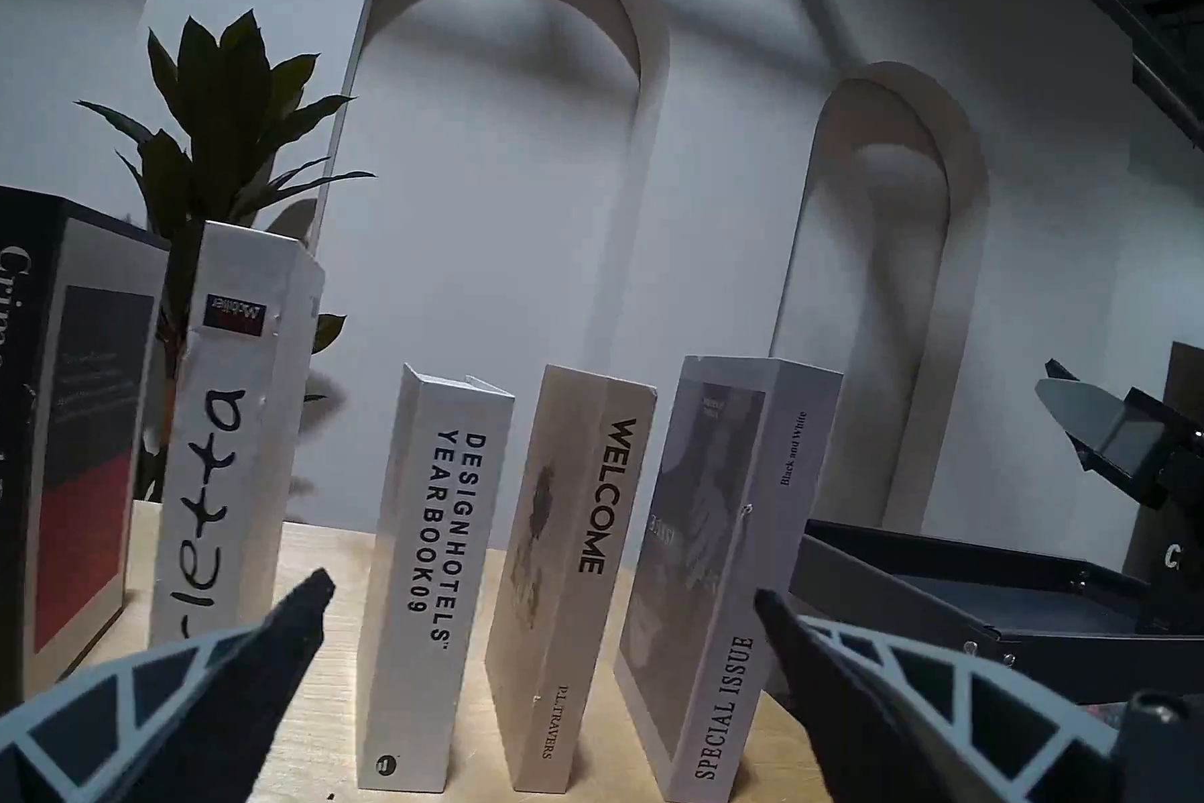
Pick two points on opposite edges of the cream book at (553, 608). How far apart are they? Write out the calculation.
Real span ~ 23.7 cm
Edges: (516, 789), (602, 376)
Span in pixels = sqrt((602 - 516)**2 + (789 - 376)**2) = 422 px
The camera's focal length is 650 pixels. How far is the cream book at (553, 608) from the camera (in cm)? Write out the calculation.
Distance = focal length * real span / span in pixels = 650 * 23.7 / 422 = 36.5 cm
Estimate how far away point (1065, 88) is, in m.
2.122
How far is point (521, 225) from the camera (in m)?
1.814
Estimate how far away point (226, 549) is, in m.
0.290
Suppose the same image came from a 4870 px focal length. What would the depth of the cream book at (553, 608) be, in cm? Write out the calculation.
Distance = focal length * real span / span in pixels = 4870 * 23.7 / 422 = 273.5 cm
